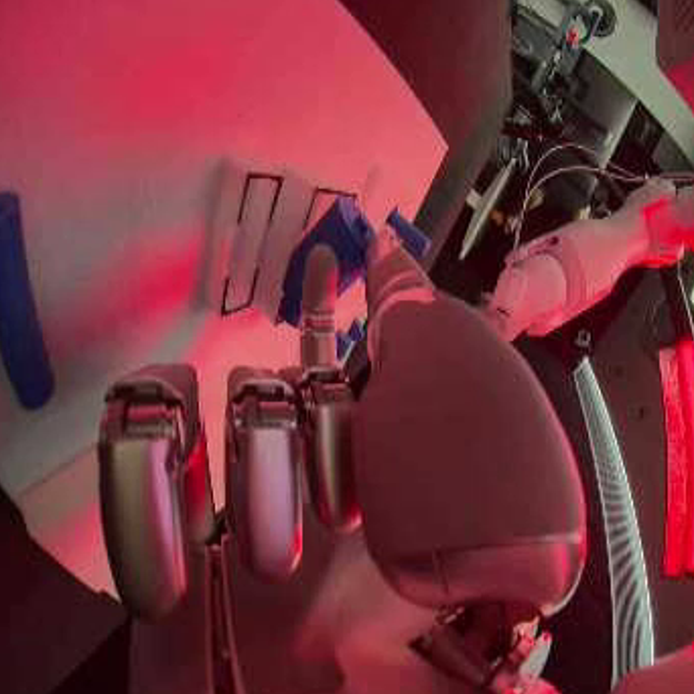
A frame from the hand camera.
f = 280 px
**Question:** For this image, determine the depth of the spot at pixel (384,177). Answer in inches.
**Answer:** ~8.1 inches

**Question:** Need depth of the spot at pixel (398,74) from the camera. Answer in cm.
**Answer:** ~14.1 centimeters

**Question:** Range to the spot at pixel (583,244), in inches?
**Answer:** ~12.8 inches

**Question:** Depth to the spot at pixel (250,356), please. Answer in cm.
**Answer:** ~19.0 centimeters

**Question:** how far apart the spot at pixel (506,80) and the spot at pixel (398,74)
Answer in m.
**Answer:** ~0.379 meters

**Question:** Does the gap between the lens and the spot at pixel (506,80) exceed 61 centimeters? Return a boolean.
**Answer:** false

